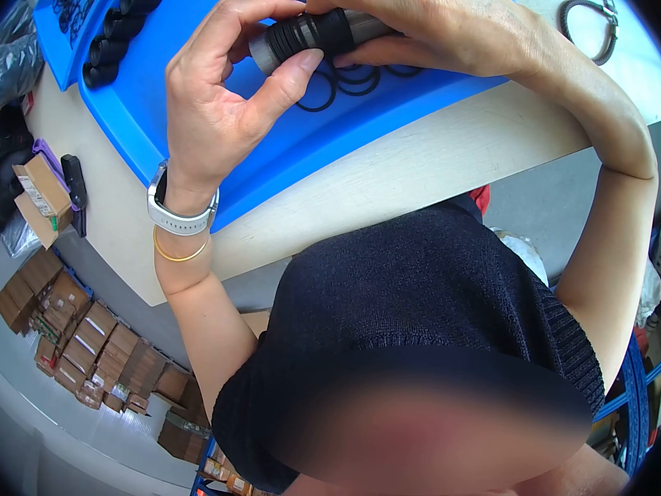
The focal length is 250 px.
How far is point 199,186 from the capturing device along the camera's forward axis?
0.498 feet

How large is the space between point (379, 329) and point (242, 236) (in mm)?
208

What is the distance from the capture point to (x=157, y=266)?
248mm

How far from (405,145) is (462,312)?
14.2 centimetres

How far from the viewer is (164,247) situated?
0.716 feet

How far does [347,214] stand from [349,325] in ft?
0.39

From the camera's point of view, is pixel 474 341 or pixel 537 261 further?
pixel 537 261

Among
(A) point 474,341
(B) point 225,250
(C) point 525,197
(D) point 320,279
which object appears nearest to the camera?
(A) point 474,341

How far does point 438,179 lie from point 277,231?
181 mm

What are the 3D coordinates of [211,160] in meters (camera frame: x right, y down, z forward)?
(-0.069, -0.051, 0.129)

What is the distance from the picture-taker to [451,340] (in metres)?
0.15

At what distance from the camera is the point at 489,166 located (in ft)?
0.62

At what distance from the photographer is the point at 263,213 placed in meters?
0.27

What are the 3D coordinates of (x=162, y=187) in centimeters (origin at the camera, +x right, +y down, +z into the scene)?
(-13.7, -4.9, 17.0)

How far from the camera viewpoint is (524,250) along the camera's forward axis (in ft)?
2.96

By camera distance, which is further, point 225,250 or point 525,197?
point 525,197

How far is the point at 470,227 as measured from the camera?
205mm

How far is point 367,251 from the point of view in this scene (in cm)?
22.3

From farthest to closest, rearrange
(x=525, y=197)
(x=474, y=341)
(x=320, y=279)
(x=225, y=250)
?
(x=525, y=197) > (x=225, y=250) > (x=320, y=279) > (x=474, y=341)

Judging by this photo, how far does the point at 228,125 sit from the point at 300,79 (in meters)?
0.04

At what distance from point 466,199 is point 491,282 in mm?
247

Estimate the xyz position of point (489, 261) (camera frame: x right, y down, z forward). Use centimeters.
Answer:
(12.6, 1.1, 17.2)

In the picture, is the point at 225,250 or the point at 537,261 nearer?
the point at 225,250
